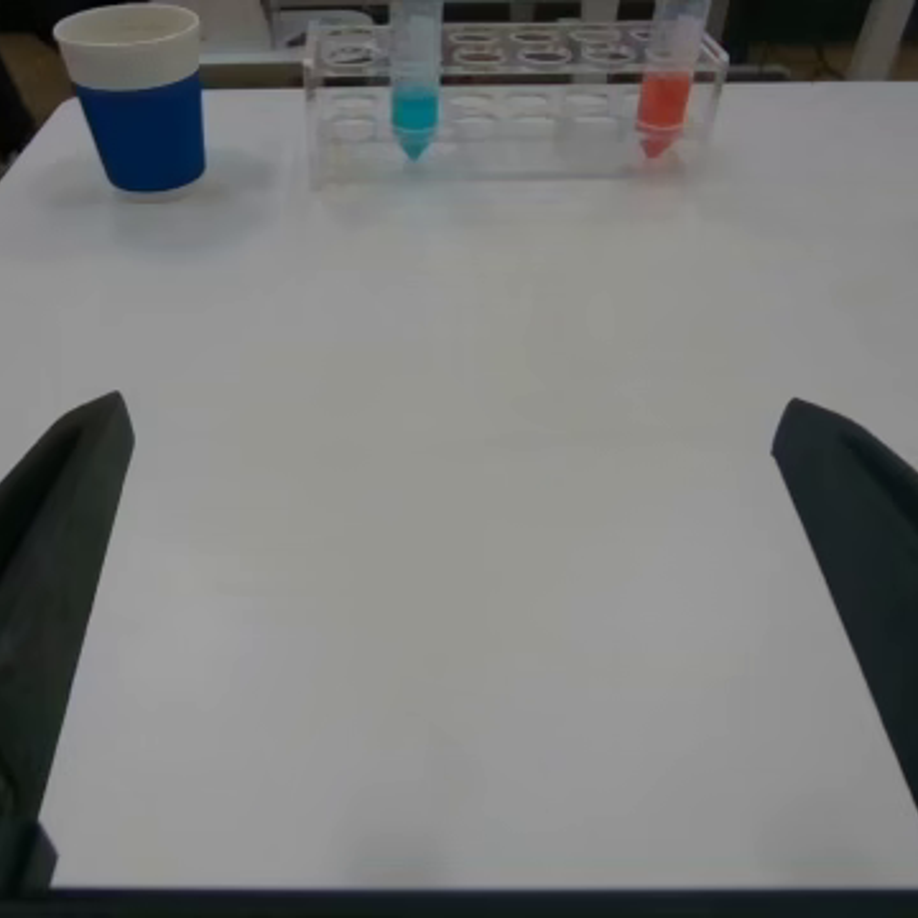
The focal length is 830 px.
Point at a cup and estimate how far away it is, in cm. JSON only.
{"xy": [128, 47], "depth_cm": 42.4}
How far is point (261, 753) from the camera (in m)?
0.24
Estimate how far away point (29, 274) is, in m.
0.44
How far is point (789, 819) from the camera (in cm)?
22.5
